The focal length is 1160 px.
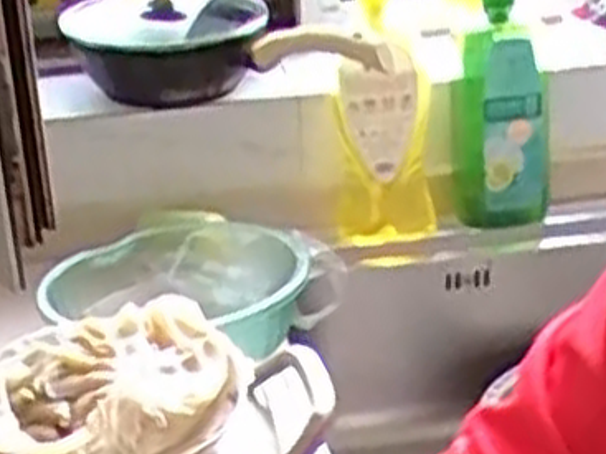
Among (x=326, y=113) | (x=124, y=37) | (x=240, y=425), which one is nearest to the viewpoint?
(x=240, y=425)

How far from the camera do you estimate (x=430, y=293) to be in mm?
1084

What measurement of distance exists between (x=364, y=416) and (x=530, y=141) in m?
0.301

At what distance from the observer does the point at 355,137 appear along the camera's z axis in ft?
3.508

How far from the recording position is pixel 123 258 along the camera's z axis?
974mm

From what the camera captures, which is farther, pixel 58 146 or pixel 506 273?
pixel 506 273

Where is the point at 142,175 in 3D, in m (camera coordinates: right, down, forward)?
(-0.149, -0.048, 1.075)

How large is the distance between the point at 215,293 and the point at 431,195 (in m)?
0.247

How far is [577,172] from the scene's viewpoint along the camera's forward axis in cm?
112.5

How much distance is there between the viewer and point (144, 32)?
1047 millimetres

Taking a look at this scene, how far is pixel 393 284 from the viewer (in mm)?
1062

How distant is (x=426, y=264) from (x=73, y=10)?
394mm

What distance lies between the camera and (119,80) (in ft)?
3.263

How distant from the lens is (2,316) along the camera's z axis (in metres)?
1.115

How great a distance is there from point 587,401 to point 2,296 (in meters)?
0.835

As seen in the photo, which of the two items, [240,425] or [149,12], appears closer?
[240,425]

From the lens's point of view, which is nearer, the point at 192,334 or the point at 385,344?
the point at 192,334

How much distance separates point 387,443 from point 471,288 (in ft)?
0.547

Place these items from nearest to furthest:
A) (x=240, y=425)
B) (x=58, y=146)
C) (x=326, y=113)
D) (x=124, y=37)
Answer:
(x=240, y=425), (x=58, y=146), (x=124, y=37), (x=326, y=113)

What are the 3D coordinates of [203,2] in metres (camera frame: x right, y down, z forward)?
(-0.097, -0.221, 1.136)

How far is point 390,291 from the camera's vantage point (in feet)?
3.479

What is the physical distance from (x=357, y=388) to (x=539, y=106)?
1.027 feet

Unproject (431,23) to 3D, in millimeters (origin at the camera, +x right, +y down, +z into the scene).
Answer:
(122, -192, 1101)
